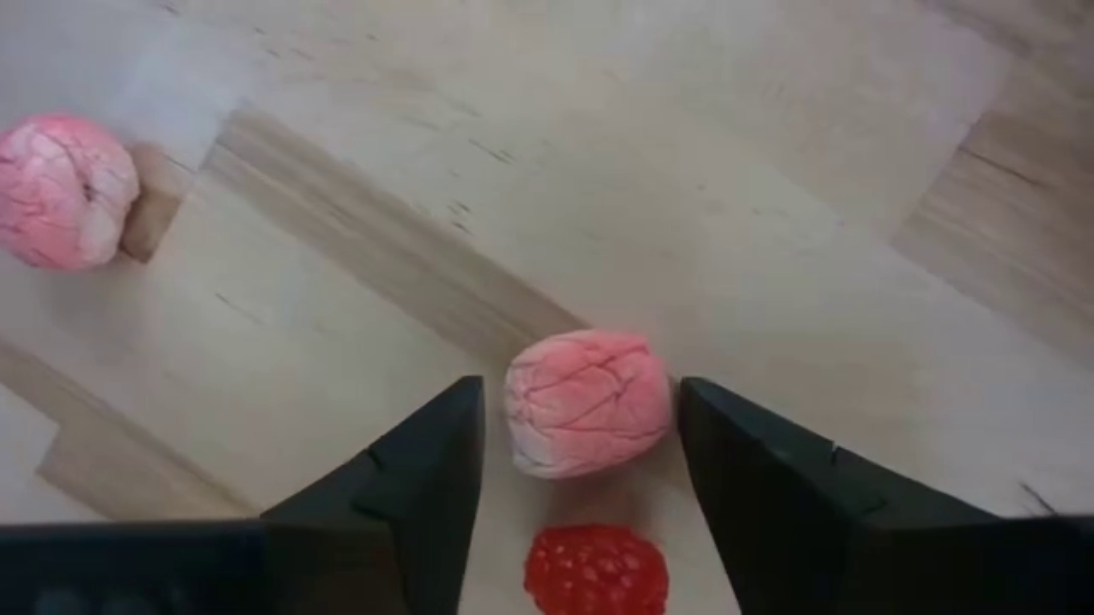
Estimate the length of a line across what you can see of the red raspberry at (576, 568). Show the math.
Physical span ≈ 2.7 cm
Edges: (525, 568), (665, 568)
Span in the image = 665 − 525 = 140 px
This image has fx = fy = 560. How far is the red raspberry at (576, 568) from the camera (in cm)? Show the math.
Distance from the camera = focal length × physical span ÷ span in the image = 560 × 2.7 ÷ 140 = 10.8 cm
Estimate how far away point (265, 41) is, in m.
0.117
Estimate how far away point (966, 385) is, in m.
0.105
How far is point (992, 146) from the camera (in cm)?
10.2
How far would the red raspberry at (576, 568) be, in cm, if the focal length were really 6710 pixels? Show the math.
Distance from the camera = focal length × physical span ÷ span in the image = 6710 × 2.7 ÷ 140 = 129.4 cm
